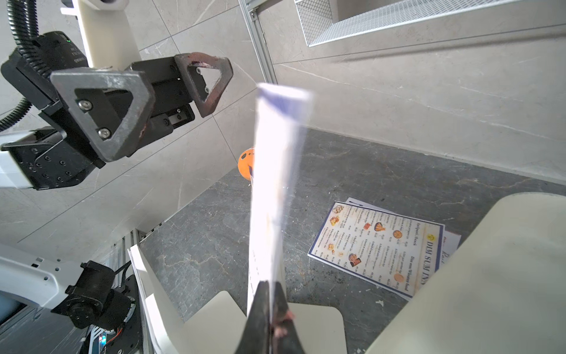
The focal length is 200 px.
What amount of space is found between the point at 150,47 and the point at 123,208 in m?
0.497

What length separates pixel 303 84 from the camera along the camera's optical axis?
2.332ft

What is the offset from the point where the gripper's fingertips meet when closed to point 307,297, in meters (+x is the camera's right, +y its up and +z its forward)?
(0.061, -0.148, 0.257)

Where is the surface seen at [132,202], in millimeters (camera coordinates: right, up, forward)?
(-492, -81, 695)

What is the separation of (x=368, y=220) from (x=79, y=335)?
705 mm

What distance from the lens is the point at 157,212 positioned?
753 millimetres

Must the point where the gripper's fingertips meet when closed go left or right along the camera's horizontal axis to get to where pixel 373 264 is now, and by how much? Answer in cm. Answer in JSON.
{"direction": "right", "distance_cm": 17.7}

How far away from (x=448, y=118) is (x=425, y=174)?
0.120 meters

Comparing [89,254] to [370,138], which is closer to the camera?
[370,138]

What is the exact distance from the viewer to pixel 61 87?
0.142m

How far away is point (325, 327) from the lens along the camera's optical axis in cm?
30.1

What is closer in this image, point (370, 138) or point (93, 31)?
point (93, 31)

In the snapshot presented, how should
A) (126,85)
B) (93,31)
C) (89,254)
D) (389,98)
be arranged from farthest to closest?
1. (89,254)
2. (389,98)
3. (93,31)
4. (126,85)

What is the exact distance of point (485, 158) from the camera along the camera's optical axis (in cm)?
41.9

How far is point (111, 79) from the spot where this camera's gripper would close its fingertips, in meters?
0.160

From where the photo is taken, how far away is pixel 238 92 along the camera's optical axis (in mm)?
785

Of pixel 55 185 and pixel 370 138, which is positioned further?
pixel 370 138

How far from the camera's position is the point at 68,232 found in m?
0.623

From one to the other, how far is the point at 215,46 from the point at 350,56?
45.6 centimetres

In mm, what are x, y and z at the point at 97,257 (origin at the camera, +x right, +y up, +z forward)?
(-599, -255, 677)

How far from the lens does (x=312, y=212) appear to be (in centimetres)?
48.2

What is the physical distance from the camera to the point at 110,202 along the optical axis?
0.660m

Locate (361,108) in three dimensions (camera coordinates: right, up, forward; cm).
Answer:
(26.2, 18.9, 58.0)

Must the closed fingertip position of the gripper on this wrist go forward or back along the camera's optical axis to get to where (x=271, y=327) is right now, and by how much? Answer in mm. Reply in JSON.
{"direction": "back", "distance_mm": 30}

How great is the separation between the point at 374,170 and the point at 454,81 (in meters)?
0.220

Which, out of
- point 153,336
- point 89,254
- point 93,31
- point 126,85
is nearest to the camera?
point 126,85

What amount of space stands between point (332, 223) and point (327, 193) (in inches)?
3.52
